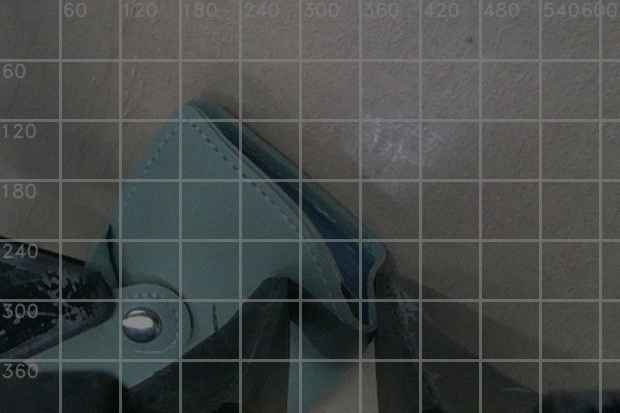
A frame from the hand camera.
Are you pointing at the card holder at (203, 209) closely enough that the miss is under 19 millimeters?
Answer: Nope.
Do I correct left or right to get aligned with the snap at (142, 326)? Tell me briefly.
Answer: For the snap at (142, 326), it's left.
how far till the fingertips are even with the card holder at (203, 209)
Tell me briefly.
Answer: The card holder at (203, 209) is 17 millimeters ahead.
